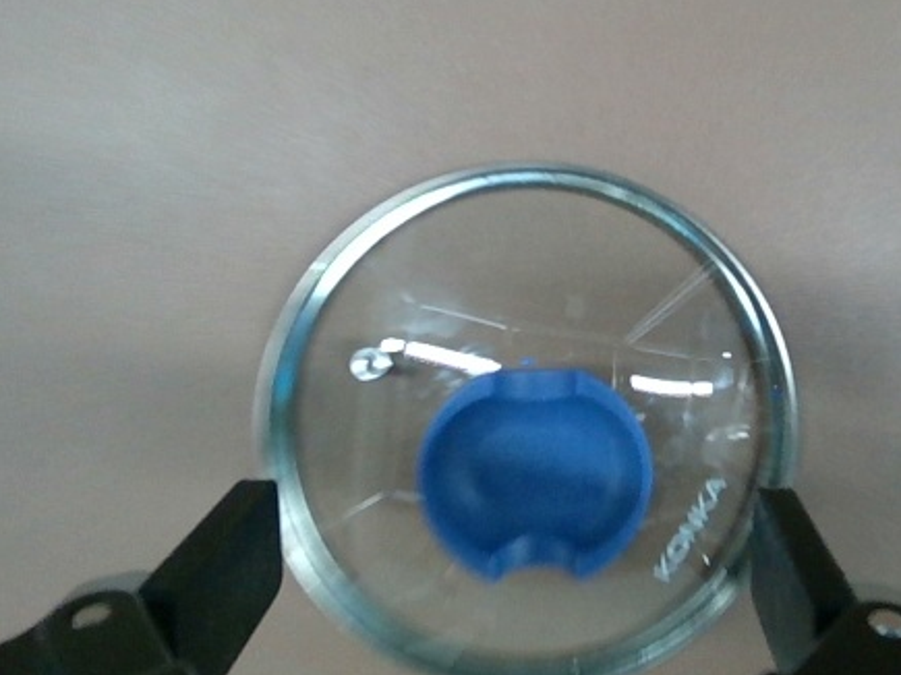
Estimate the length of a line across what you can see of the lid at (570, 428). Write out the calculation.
Actual size ≈ 17.9 cm
Endpoints: (257, 428), (796, 428)
Size in the image = 796 - 257 = 539 px
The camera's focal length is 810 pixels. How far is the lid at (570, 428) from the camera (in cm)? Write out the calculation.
Depth = focal length × actual size / size in the image = 810 × 17.9 / 539 = 26.9 cm
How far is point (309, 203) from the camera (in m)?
0.263
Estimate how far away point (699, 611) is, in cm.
26.9
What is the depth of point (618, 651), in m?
0.269
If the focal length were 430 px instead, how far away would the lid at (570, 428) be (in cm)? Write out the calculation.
Depth = focal length × actual size / size in the image = 430 × 17.9 / 539 = 14.3 cm
